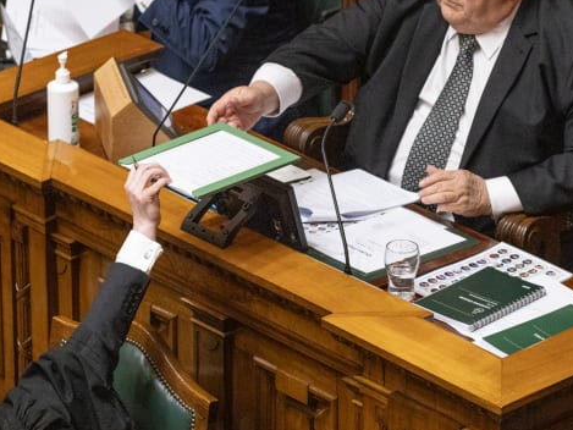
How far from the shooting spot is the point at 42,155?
8.58m

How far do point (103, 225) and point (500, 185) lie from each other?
858 mm

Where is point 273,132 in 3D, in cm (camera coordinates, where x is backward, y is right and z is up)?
(-1033, -3, 21)

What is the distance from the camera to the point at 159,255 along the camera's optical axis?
7.79 m

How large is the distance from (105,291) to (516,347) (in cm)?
75

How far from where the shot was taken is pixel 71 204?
8.41m

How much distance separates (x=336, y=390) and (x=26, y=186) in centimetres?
130

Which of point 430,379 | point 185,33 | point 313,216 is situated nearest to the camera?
point 430,379

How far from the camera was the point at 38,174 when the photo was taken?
27.6 ft

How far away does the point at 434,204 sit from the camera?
27.6 feet

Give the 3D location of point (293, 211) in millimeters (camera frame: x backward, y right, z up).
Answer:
(-7786, 14, 6)

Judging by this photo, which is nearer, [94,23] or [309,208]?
[309,208]

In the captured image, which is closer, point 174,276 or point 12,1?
point 174,276

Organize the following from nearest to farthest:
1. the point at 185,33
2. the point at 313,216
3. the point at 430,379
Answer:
the point at 430,379 < the point at 313,216 < the point at 185,33

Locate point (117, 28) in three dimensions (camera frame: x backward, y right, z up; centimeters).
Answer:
(-1122, -47, 52)

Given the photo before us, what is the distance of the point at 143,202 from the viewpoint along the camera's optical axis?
7521mm

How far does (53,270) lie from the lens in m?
8.66

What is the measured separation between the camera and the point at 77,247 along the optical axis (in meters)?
8.50

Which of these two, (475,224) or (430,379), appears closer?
(430,379)

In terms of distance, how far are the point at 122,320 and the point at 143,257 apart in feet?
0.62

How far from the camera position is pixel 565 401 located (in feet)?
22.8

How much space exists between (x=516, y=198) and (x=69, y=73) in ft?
4.22

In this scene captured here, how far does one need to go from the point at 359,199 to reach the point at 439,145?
26.8 inches
